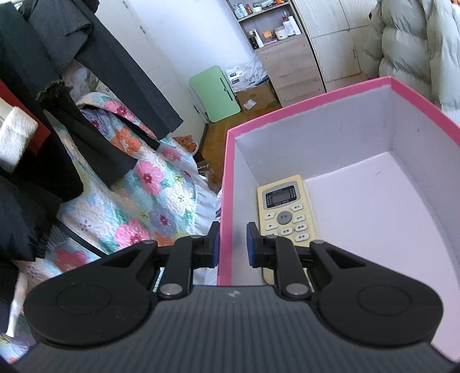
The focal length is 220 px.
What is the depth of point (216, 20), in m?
1.624
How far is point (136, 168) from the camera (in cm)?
88.9
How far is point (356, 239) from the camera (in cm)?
18.9
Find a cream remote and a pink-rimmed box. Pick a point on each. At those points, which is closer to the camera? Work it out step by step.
Cream remote: at (285, 211), depth: about 21.6 cm
Pink-rimmed box: at (374, 153), depth: about 24.1 cm
Comparison: 21.6 < 24.1
Closer: cream remote
